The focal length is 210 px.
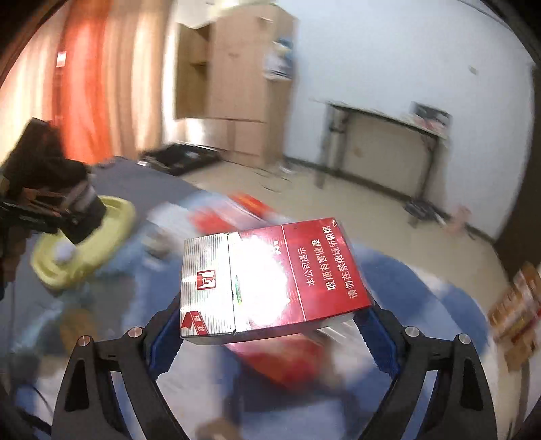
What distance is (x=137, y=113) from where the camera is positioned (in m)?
1.782

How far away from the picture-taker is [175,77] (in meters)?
1.847

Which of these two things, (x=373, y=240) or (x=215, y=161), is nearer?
(x=373, y=240)

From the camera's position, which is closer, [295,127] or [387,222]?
[387,222]

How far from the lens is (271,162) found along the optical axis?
2.139 metres

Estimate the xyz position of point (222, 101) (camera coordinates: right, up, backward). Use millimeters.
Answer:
(-501, 1294, -1915)

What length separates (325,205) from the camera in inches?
63.96

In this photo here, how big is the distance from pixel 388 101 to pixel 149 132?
8.241ft

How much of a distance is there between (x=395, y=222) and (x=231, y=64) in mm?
2105

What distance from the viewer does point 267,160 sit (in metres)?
2.072

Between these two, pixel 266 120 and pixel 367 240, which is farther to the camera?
pixel 266 120

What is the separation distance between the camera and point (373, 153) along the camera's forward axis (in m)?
1.782

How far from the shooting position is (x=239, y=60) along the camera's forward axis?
160.1 cm

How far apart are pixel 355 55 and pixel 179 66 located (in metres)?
1.900

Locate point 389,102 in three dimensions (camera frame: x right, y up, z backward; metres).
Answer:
(1.039, 1.079, -1.433)

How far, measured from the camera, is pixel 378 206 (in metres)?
1.669

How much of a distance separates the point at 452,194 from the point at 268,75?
6.557 ft
